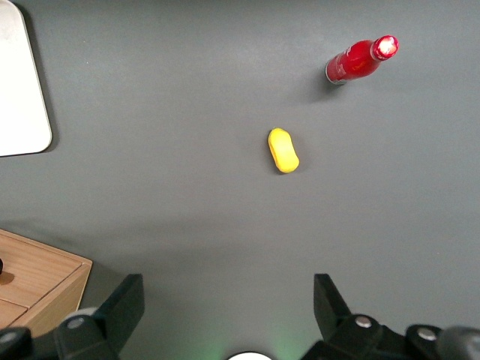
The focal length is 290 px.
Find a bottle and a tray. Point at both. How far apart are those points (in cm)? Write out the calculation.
Bottle: pixel (360, 60), depth ≈ 41.1 cm
Tray: pixel (23, 91), depth ≈ 52.6 cm
Offset across the image ≈ 57.2 cm
Depth offset = 52.6 - 41.1 = 11.5 cm
Total distance = sqrt(offset across the image^2 + depth offset^2) = sqrt(57.2^2 + 11.5^2) = 58.3 cm
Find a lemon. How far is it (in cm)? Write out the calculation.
Pixel: (283, 150)
Opposite edges: (274, 128), (290, 172)
Size in the image = sqrt((290 - 274)^2 + (172 - 128)^2) = 47 px
Real size ≈ 8.8 cm
Depth = focal length * real size / size in the image = 290 * 8.8 / 47 = 54.3 cm
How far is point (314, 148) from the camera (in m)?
0.564
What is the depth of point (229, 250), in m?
0.603
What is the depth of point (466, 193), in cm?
59.2
